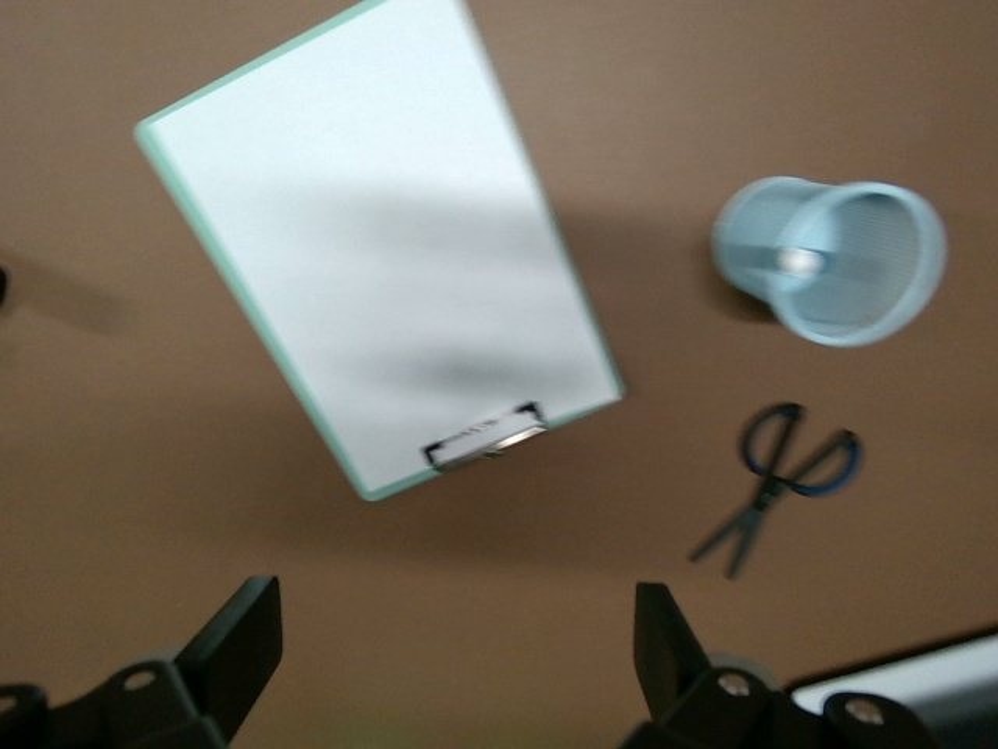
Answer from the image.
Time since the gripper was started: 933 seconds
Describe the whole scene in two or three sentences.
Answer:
A clipboard holding white paper lies on a plain brown surface, with a light blue mesh cup on its side and a pair of dark-handled scissors to its right. Two black gripper fingers reach in from the bottom edge, and part of a dark-edged object with a pale top shows in the lower right corner. The picture is slightly blurry, and soft shadows fall across the surface.
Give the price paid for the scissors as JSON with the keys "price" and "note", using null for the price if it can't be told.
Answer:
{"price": null, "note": "The photo doesn't show what the scissors cost."}
Report the horizontal and vertical correction that brings the gripper in line with the clipboard near (x=375, y=233). No need to be exact. Spell it out.
Answer:
Left seven centimetres and up thirteen centimetres
How far is the clipboard near (x=375, y=233) in front of your fingers, counting only the gripper's forward direction? No need to be exact. Spell it out.
Answer:
Twenty-seven centimetres
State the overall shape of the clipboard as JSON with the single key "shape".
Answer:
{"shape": "rectangular"}
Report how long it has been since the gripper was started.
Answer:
933 seconds
